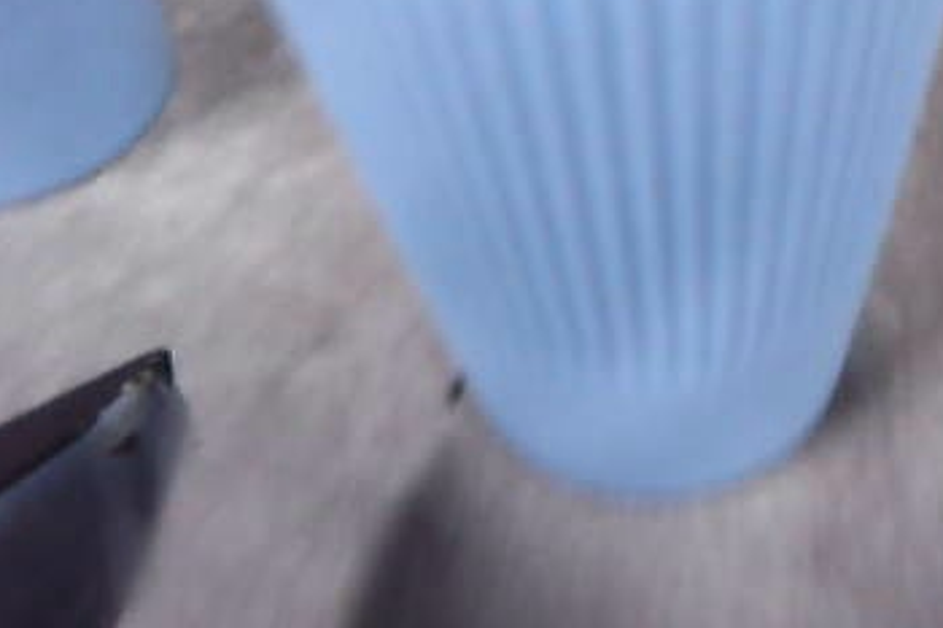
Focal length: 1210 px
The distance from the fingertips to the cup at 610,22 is 55 millimetres.
